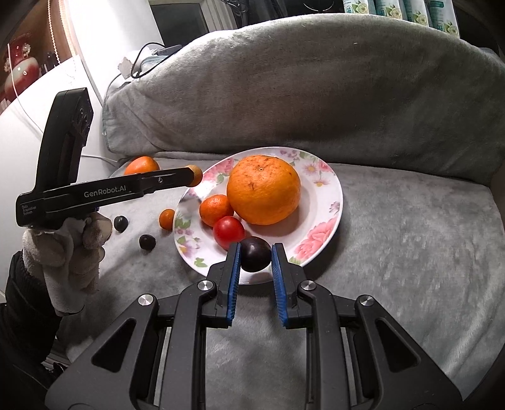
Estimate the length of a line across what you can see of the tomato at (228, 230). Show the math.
Physical size ≈ 3.0 cm
Opposite edges: (215, 240), (240, 222)
Size in pixels = √((240 − 215)² + (240 − 222)²) = 31 px
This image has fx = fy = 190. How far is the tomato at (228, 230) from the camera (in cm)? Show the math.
Depth = focal length × physical size / size in pixels = 190 × 3.0 / 31 = 18.4 cm
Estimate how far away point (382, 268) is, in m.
0.13
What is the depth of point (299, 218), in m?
0.19
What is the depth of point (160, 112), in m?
0.29
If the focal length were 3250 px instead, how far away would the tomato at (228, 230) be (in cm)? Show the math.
Depth = focal length × physical size / size in pixels = 3250 × 3.0 / 31 = 314.5 cm
